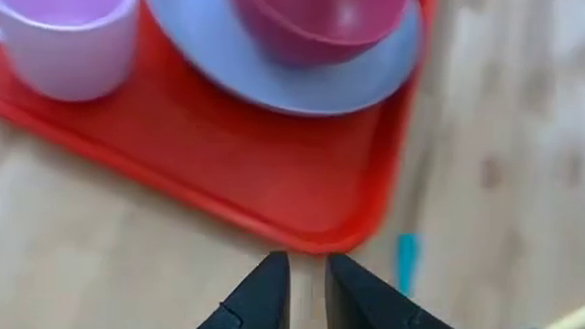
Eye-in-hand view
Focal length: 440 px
Compute the depth of the spot at pixel (541, 11) in camera coordinates.
A: 1099 mm B: 577 mm
Answer: B
Compute the depth of the spot at pixel (556, 173) in camera coordinates.
A: 1019 mm B: 465 mm
Answer: B
Compute the depth of the spot at pixel (448, 122) in camera coordinates.
A: 630 mm B: 440 mm
Answer: B
Compute the depth of the spot at pixel (57, 142) in camera coordinates.
A: 281 mm B: 152 mm
Answer: A
Compute the depth of the spot at pixel (498, 163) in camera coordinates.
A: 217 mm B: 1822 mm C: 896 mm D: 441 mm
Answer: D
Compute the depth of the spot at pixel (463, 50) in camera coordinates.
A: 1021 mm B: 115 mm C: 238 mm D: 492 mm
Answer: D
